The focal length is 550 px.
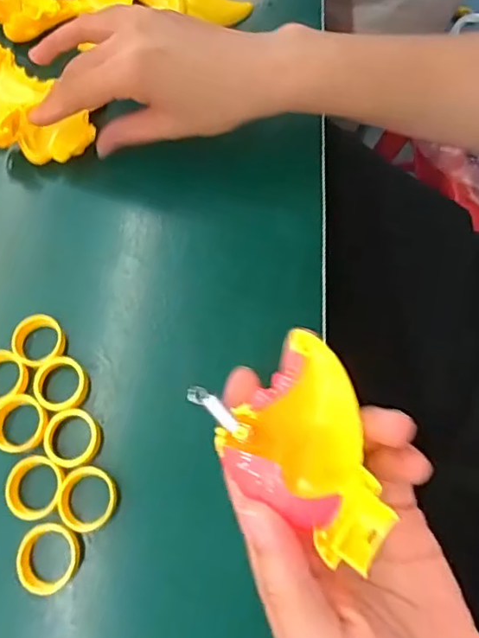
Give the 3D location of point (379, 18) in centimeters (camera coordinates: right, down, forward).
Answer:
(26.1, -56.5, 94.2)

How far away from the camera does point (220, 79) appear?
0.857 feet

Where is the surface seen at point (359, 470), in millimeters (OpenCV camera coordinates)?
(43, 51, 220)

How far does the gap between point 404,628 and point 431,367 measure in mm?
226

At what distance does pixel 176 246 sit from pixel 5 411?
0.12 metres

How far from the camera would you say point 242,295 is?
1.035ft

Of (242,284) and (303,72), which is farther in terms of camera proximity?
(242,284)

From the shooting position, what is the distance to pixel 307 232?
0.32m

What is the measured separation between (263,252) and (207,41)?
0.12 m

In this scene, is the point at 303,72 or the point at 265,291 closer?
the point at 303,72

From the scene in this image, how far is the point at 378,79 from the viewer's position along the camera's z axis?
0.942ft

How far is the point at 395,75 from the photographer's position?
0.947 ft

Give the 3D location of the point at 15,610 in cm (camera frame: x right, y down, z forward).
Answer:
(-10.1, 12.4, 27.2)

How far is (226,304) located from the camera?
31.5cm

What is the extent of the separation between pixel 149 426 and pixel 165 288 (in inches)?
2.87

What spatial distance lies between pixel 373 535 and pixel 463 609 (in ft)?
0.16

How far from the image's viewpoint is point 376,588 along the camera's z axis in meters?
0.23

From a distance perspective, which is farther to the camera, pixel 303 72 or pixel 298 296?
pixel 298 296

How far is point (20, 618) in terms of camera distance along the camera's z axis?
27.0 centimetres

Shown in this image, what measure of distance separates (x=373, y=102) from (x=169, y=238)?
0.14m

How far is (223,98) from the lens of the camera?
26.8cm
